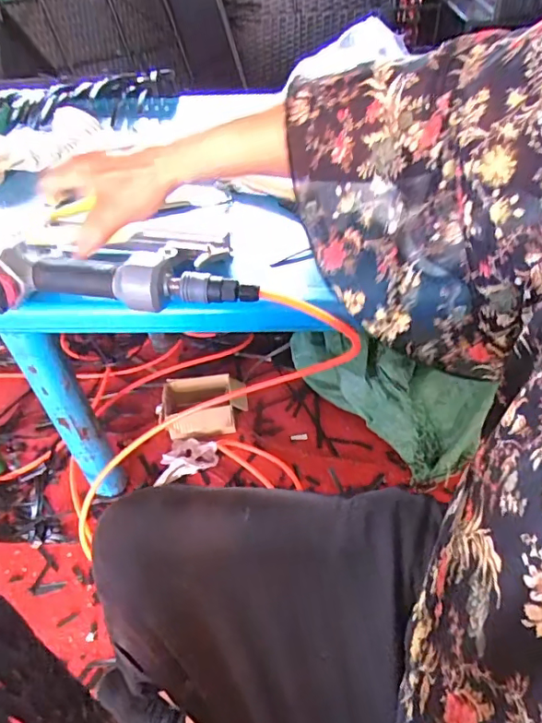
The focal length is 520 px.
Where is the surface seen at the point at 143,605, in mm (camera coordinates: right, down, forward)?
(-89, 169, 359)

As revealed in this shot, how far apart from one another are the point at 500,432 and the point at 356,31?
0.744m

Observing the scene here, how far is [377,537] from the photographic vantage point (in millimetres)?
395

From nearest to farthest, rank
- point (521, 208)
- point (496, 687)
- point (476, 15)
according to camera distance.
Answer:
1. point (496, 687)
2. point (521, 208)
3. point (476, 15)

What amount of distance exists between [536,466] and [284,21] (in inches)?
84.83

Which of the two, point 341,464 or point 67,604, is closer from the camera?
point 67,604

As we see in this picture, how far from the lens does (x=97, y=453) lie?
84.2 centimetres

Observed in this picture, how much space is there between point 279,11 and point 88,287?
1.884m

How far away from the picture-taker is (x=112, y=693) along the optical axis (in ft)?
2.199

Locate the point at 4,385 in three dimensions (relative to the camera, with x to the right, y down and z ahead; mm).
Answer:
(-638, 56, 1238)

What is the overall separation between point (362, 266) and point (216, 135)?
0.142 m

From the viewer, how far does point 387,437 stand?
0.965 m

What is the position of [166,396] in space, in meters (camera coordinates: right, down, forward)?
(-0.209, 0.069, 1.033)

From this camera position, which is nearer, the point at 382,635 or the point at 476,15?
the point at 382,635

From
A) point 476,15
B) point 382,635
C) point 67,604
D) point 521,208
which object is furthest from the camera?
point 476,15

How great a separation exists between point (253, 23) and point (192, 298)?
6.058 ft

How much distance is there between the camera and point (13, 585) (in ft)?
2.715

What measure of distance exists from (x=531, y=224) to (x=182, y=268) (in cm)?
36.3

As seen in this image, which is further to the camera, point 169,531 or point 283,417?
point 283,417

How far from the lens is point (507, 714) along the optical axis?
20.7 cm

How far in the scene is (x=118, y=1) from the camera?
219.3 cm

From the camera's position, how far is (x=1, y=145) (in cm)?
75.9

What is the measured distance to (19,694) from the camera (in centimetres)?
20.4
